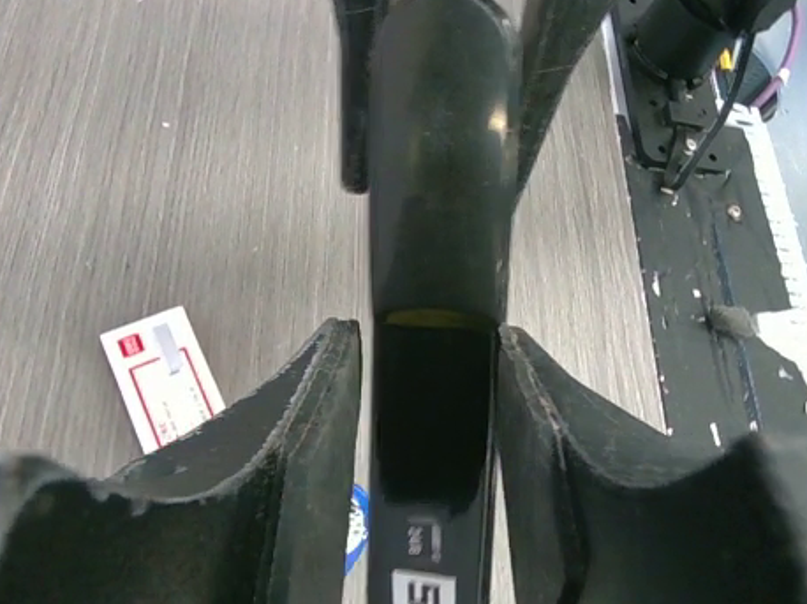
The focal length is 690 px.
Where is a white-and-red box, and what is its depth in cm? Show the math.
Location: (170, 393)
Edge pixels: (122, 394), (205, 361)
Apparent size = sqrt((205 - 122)**2 + (394 - 361)**2) = 89 px
Actual size ~ 3.8 cm
Depth = focal length * actual size / apparent size = 690 * 3.8 / 89 = 29.5 cm
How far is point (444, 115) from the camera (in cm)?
12.8
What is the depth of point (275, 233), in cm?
37.6
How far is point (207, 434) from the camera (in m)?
0.087
